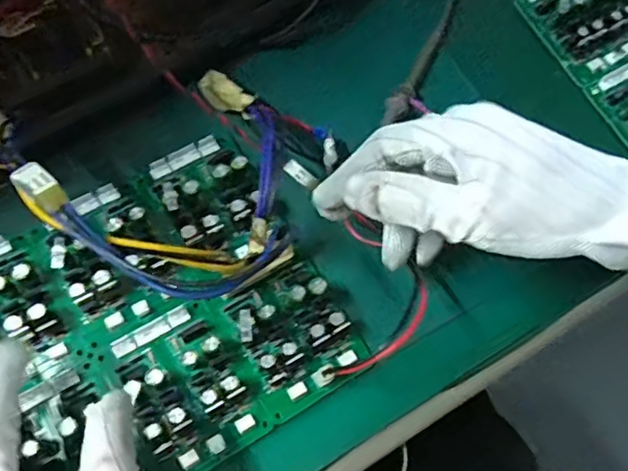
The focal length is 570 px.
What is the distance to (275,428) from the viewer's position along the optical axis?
1.048 ft

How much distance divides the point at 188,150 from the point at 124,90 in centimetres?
5.4

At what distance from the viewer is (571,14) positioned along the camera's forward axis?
0.431 m

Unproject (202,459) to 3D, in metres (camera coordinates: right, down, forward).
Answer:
(-0.061, 0.121, 0.304)

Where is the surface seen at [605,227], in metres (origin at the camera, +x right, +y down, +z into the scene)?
(0.122, -0.003, 0.249)

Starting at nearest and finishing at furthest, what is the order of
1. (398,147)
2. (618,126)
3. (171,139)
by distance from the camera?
(398,147) → (171,139) → (618,126)

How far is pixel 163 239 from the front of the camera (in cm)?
34.5

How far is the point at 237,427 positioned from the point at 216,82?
0.212 m

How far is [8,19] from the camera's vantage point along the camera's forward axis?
30.6 centimetres

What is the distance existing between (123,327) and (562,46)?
14.63 inches

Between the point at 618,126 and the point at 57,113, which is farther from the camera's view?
the point at 618,126

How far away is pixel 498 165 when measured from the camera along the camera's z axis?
0.842 ft

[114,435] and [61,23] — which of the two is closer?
[114,435]

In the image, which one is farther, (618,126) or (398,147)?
(618,126)

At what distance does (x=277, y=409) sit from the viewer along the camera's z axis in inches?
12.66

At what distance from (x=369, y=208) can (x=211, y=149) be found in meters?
0.136

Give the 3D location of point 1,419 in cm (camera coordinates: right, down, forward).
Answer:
(-12.7, 7.5, 22.4)

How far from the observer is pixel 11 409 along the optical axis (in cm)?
23.2

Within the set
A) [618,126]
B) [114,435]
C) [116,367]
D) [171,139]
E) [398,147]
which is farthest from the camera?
[618,126]

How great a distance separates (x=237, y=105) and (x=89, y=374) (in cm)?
18.2

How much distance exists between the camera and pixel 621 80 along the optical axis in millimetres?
445

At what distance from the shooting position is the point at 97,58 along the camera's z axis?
0.342 metres

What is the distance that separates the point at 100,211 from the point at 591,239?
0.263m
